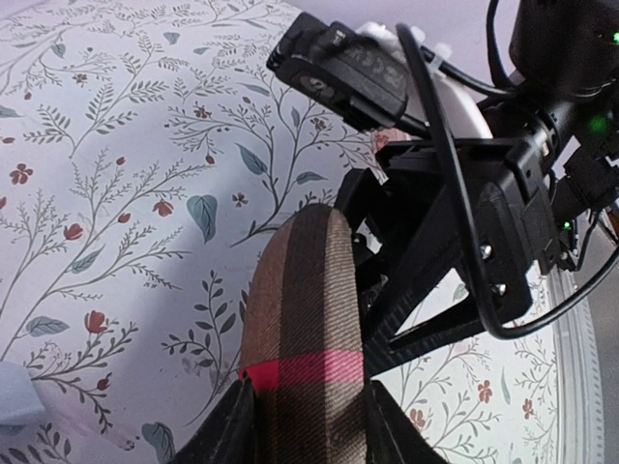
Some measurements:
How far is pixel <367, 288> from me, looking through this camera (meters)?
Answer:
0.173
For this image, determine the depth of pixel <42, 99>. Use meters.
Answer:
0.183
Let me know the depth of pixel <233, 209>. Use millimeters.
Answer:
203
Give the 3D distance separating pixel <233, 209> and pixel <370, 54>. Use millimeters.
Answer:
129
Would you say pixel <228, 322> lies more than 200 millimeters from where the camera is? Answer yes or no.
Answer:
No.
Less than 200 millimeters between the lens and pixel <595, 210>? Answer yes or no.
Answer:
No.
